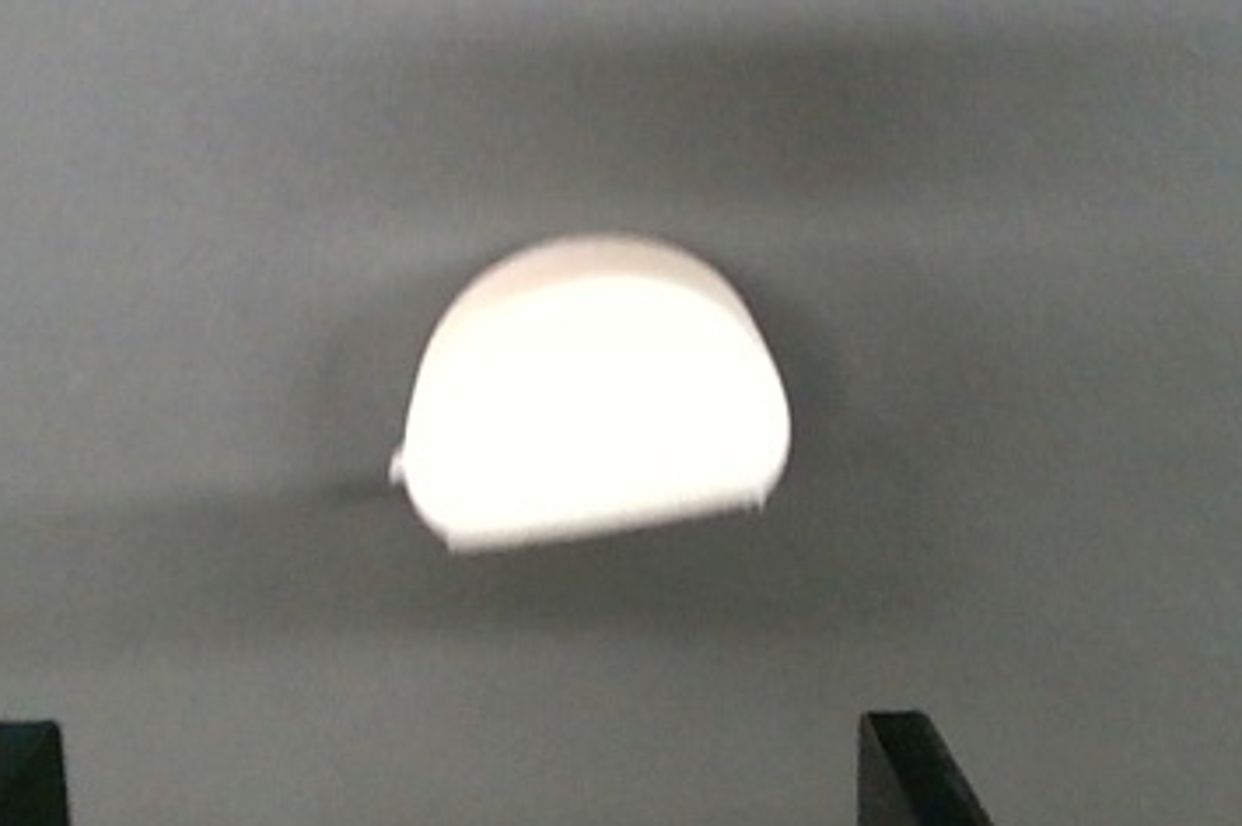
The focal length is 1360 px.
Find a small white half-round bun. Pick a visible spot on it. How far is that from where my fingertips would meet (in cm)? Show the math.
Where the fingertips would meet: at (468, 804), depth ≈ 16.4 cm
Small white half-round bun: at (600, 390), depth ≈ 23.2 cm
Forward = object depth - fingertip depth = 23.2 - 16.4 = 6.8 cm
Right of the fingertips ≈ 1.8 cm
Down from the fingertips ≈ -4.5 cm
Straight-line distance = √(forward² + right² + down²) = √(6.8² + 1.8² + (-4.5)²) = 8.4 cm
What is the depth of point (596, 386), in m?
0.232
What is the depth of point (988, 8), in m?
0.236
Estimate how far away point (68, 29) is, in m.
0.232
